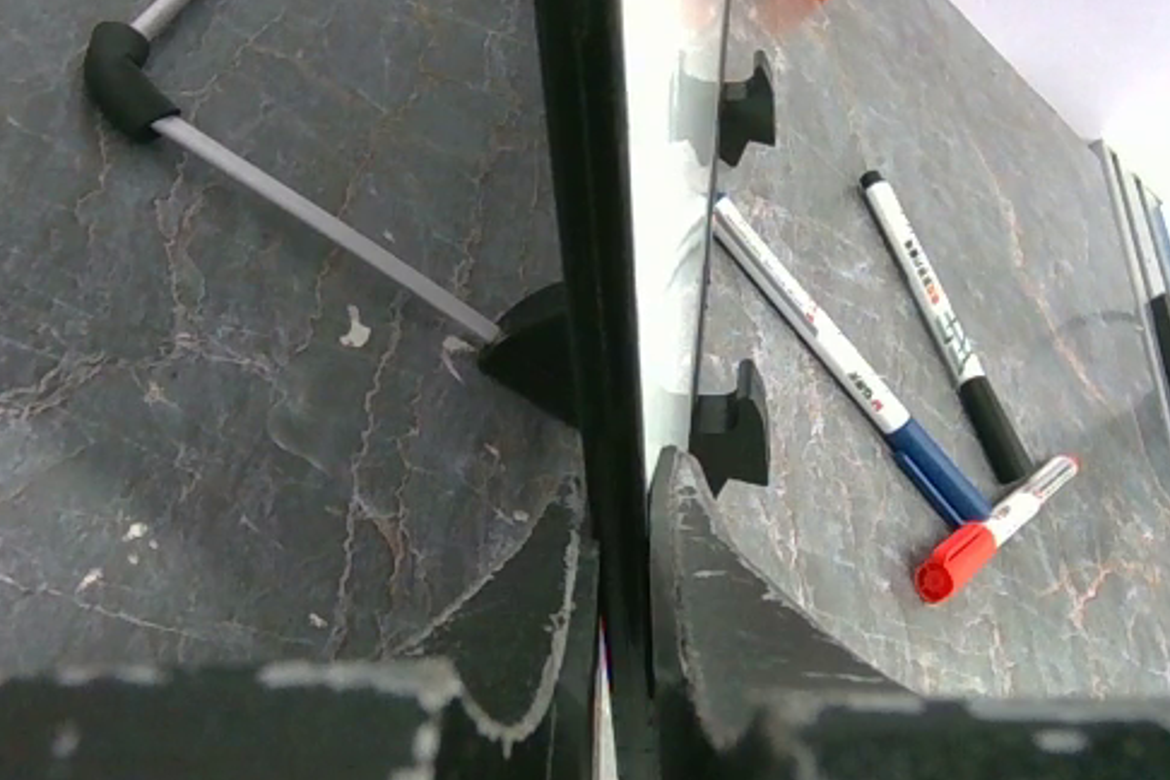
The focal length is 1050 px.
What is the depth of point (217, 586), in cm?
17.0
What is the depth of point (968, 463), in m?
0.369
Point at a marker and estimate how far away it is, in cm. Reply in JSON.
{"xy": [1012, 463], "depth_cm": 37.9}
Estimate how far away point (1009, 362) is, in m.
0.443
